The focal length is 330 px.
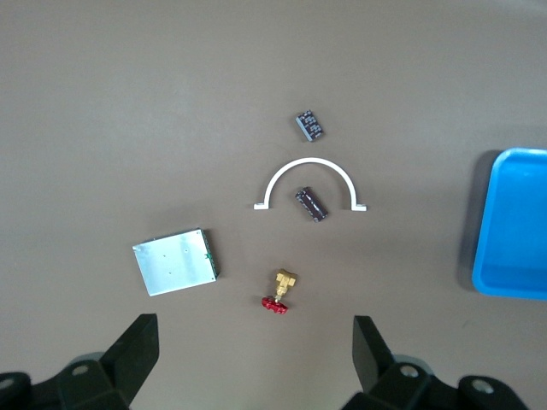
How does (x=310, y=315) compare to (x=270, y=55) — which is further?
(x=310, y=315)

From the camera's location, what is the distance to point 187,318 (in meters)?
0.651

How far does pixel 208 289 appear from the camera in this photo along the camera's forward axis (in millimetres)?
640

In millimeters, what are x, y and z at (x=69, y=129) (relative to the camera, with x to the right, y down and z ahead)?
(-376, -145, 598)

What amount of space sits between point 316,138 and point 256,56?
175 millimetres

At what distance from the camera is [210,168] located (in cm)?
60.3

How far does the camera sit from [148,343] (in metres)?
0.142

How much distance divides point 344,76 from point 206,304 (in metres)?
0.493

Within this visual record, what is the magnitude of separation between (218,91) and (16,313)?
1.956 feet

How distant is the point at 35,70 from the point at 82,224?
0.934 ft

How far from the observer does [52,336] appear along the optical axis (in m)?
0.665

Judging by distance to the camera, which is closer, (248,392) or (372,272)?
(372,272)

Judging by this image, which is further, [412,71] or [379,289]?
[379,289]

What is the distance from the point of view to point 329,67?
568 mm

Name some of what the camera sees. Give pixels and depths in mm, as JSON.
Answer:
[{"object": "white arc bracket", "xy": [309, 161], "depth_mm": 578}, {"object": "metal plate", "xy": [174, 260], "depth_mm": 593}, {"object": "dark capacitor", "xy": [311, 203], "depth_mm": 585}, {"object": "red-handled brass valve", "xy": [279, 291], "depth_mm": 608}]

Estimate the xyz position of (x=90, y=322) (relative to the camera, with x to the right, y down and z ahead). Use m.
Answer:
(-0.373, 0.228, 0.658)

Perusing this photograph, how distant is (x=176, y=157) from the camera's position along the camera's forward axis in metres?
0.601

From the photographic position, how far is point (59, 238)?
0.632 metres
